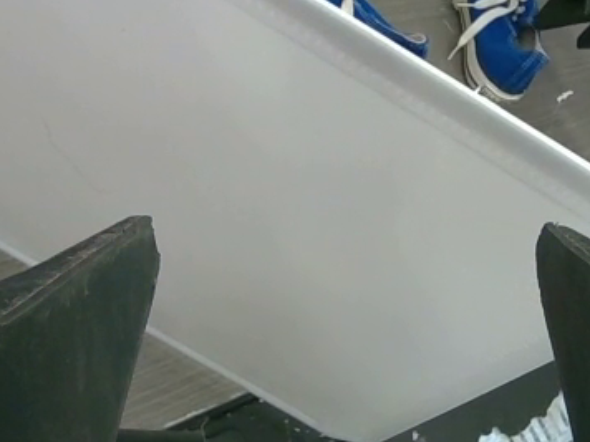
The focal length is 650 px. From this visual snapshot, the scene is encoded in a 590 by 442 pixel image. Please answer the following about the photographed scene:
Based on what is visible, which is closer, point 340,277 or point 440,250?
point 440,250

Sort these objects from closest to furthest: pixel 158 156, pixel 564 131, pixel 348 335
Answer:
1. pixel 158 156
2. pixel 348 335
3. pixel 564 131

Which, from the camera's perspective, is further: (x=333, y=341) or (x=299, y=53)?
(x=333, y=341)

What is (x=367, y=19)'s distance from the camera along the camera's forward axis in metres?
0.553

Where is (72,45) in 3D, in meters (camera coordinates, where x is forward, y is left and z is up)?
(0.244, 0.082, 0.065)

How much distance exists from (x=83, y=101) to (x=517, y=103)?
1.670 feet

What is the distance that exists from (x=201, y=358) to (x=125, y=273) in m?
0.317

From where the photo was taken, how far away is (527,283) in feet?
0.779

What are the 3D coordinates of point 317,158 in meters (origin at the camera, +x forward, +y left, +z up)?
(0.233, -0.008, 0.023)

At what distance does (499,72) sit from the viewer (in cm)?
62.4

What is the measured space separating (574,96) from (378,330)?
1.659 feet

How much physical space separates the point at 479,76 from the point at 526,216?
1.556 feet

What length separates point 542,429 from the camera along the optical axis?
49.7 cm

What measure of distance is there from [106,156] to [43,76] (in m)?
0.043

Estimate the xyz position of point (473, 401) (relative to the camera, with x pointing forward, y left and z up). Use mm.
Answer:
(489, -133, -134)

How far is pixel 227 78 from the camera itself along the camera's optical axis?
22.2cm

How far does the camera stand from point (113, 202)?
1.062 ft

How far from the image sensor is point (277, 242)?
0.943ft

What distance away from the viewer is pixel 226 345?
0.404m

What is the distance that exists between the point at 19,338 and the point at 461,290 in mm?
195

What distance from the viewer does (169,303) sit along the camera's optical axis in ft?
1.293

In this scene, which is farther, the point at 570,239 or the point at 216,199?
the point at 216,199

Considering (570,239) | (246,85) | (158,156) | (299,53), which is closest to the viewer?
(570,239)
